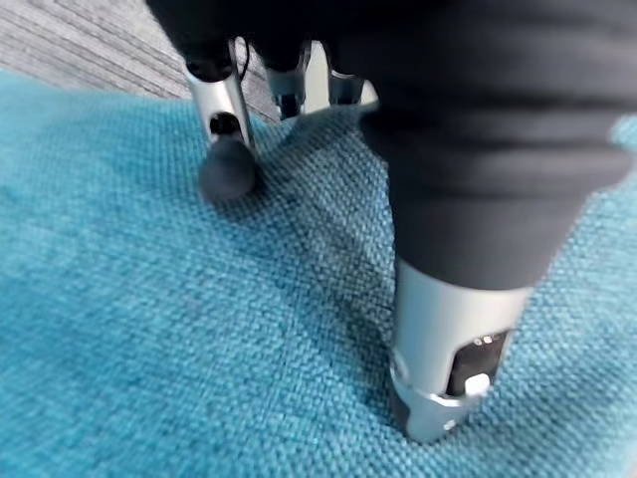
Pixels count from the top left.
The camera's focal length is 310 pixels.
Prompt: Point (47,394) or point (37,257), which one's closer?
Response: point (47,394)

Prompt: what depth is point (350,344) at
[meters]
Response: 0.120 meters

Prompt: Quick one: depth of point (118,443)? [meters]
Response: 0.099 meters

Prompt: How much distance separates the camera from point (190,371)? [meters]
Response: 0.107 meters

Prompt: Tell me how far into the scene point (219,155) sits, measured from the camera. [meters]
Response: 0.118 meters

Prompt: How far off is point (219,155) from point (190,371)? [meters]
Response: 0.079 meters

Prompt: What distance separates point (387,336) from the camera? [meters]
Response: 0.120 meters

Prompt: From point (350,344), how far is point (118,443)? [meters]
Response: 0.082 meters

